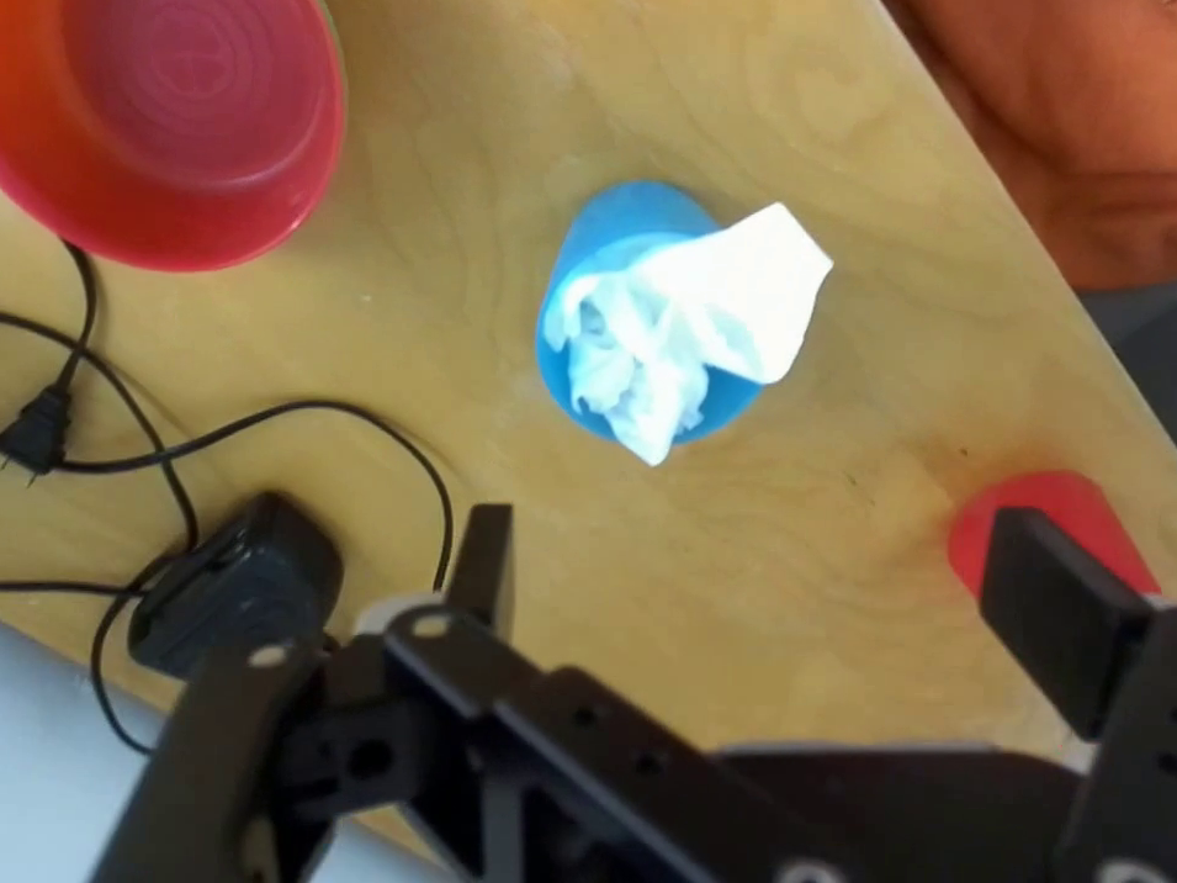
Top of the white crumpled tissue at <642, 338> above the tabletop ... 117 mm
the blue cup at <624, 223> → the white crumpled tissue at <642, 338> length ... 40 mm
